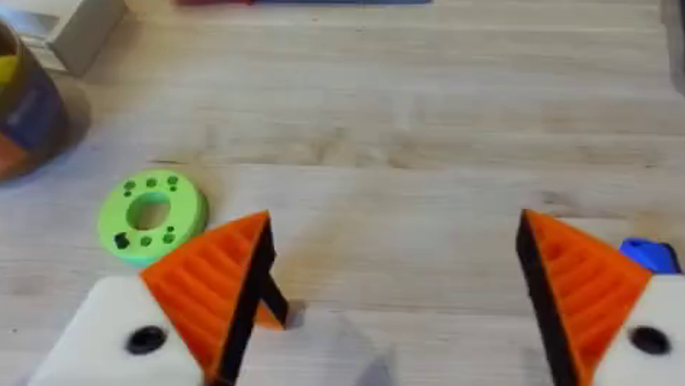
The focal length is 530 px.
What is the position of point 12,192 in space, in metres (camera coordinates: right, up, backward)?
(-0.307, 0.001, -0.521)

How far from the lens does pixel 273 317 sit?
16.16 inches

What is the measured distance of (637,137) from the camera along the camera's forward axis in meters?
0.488

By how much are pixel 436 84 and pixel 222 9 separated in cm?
26.4

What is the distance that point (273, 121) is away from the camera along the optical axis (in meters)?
0.536

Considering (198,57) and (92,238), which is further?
(198,57)

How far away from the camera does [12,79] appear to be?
46.0 centimetres

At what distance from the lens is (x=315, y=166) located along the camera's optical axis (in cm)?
50.6

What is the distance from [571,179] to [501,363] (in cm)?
18.4

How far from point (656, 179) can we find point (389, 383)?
304mm

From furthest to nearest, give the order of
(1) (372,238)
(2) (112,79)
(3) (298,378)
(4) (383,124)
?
(2) (112,79), (4) (383,124), (1) (372,238), (3) (298,378)

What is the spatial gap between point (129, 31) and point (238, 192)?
0.256 m

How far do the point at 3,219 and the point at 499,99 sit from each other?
481 mm

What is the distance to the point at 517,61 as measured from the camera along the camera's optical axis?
546 mm

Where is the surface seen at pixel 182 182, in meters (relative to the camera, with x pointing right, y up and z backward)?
(-0.142, 0.010, -0.487)

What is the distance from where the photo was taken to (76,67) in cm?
57.9

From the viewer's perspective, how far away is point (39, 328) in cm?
45.4

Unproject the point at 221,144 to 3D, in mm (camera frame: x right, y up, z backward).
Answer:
(-117, 47, -528)

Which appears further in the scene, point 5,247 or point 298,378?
point 5,247

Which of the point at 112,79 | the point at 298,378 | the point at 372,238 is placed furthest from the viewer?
the point at 112,79

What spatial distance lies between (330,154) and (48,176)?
0.878 feet

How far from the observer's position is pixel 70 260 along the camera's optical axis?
48.2 cm

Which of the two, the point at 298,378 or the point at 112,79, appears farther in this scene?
the point at 112,79
